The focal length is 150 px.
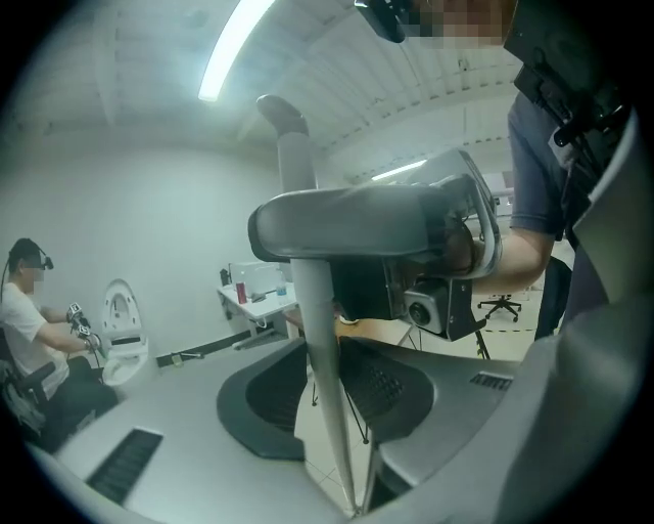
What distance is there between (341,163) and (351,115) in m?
1.339

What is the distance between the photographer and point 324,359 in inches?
3.04

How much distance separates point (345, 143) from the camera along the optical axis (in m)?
2.287

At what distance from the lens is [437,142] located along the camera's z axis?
7.163 ft

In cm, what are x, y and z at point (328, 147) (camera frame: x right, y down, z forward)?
(11.8, -203.3, 251.1)

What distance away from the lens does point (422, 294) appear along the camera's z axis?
10.6 cm

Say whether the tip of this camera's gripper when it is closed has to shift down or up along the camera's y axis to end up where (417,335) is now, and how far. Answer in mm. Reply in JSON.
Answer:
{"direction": "down", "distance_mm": 845}

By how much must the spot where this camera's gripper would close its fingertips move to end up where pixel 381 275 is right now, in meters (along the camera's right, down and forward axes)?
(0.042, -0.038, 0.016)

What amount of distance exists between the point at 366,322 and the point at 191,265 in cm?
174.2

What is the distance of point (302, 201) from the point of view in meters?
0.075

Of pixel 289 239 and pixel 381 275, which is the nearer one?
pixel 289 239

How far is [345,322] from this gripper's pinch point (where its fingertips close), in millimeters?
583

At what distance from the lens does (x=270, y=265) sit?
119.6cm

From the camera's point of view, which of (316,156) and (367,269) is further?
(316,156)

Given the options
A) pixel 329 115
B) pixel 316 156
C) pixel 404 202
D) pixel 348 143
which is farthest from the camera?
pixel 316 156

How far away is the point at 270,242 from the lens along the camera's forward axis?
0.255 feet

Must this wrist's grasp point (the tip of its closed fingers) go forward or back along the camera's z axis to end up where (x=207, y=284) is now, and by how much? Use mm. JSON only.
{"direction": "forward", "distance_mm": 1355}

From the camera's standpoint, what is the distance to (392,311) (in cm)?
12.7

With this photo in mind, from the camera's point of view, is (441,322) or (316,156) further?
(316,156)

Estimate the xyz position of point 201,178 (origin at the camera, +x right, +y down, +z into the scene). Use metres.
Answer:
(-1.383, -0.907, 1.393)

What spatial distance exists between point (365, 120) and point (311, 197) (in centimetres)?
278.4

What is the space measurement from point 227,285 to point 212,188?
1134 millimetres

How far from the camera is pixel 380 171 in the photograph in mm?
3512

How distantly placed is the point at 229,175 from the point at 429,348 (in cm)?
299.8

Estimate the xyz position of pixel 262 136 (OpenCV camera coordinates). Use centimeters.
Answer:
(-92.0, -185.4, 192.2)

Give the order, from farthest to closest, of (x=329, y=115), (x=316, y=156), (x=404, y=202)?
(x=316, y=156)
(x=329, y=115)
(x=404, y=202)

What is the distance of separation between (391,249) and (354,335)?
1.841 ft
